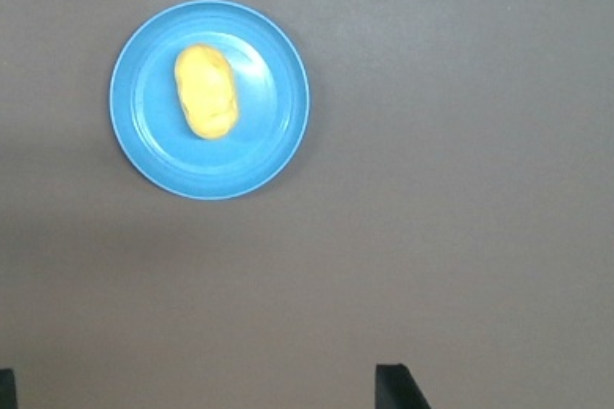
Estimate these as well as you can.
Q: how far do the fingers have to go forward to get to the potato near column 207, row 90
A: Around 41.8 centimeters.
